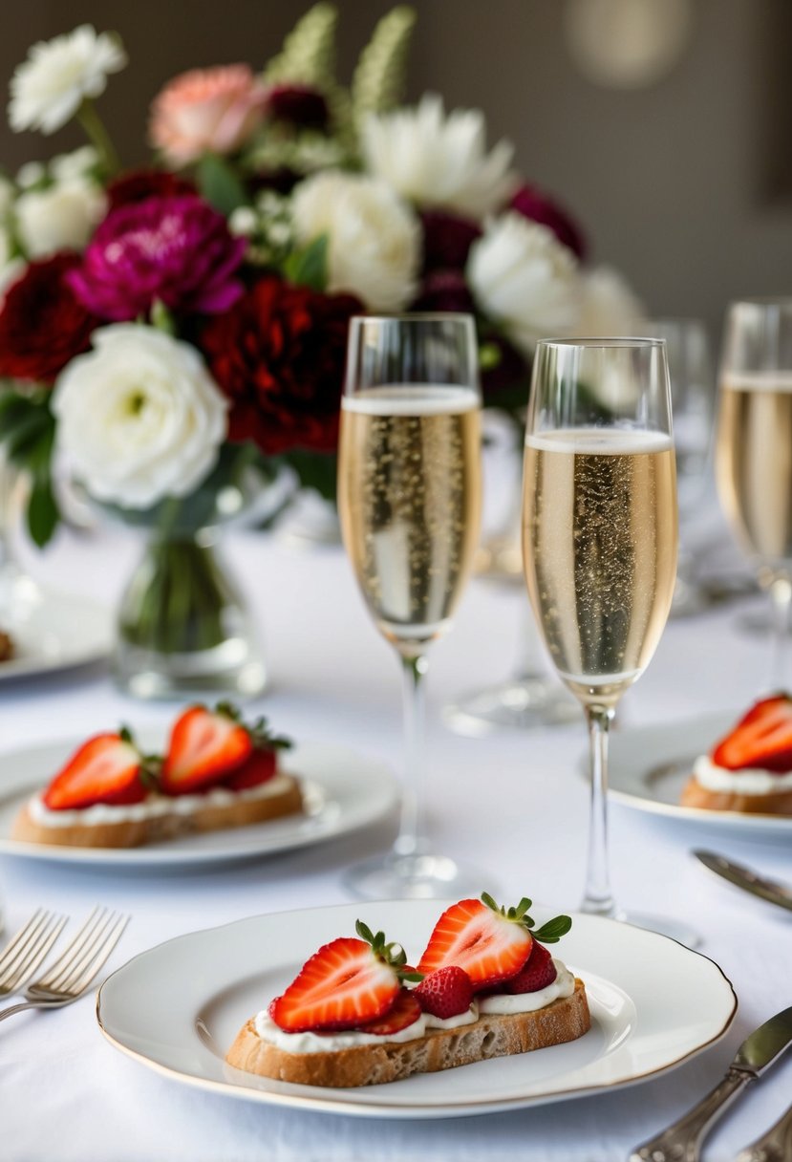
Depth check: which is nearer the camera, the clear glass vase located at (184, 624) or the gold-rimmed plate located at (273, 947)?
The gold-rimmed plate.
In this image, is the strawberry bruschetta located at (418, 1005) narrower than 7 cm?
Yep.
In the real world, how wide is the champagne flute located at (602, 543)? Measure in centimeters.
5.9 cm.
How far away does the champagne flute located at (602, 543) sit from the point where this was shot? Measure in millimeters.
892 mm.
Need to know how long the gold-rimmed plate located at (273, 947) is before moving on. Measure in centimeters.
21.7 cm.
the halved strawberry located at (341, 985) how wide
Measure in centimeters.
2.9 cm.
